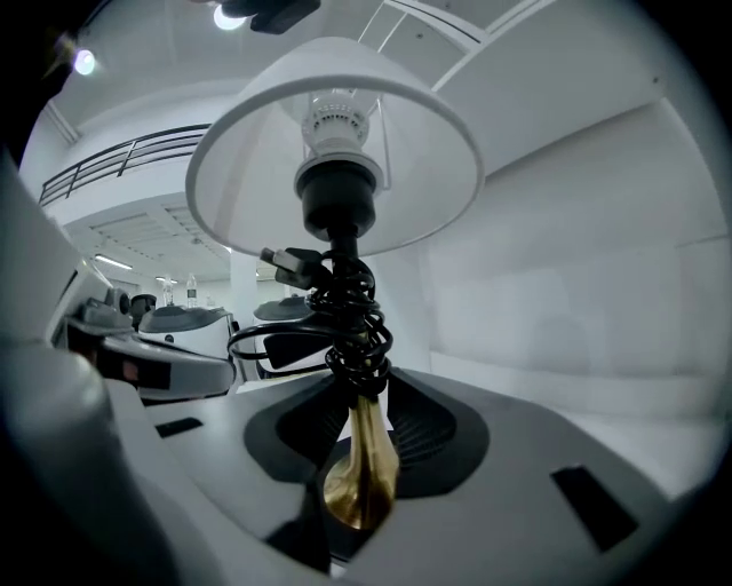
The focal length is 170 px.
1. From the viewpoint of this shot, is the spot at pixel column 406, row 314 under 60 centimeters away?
yes
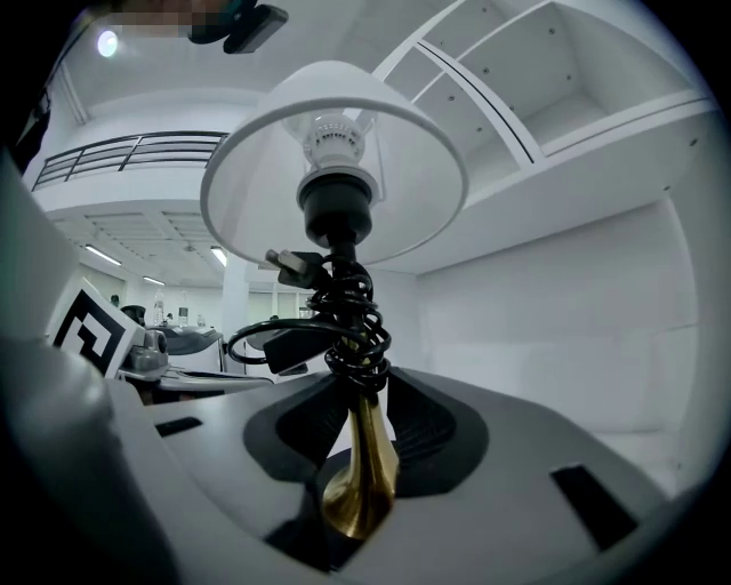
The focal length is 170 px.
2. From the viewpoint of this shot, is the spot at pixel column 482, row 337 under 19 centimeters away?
no
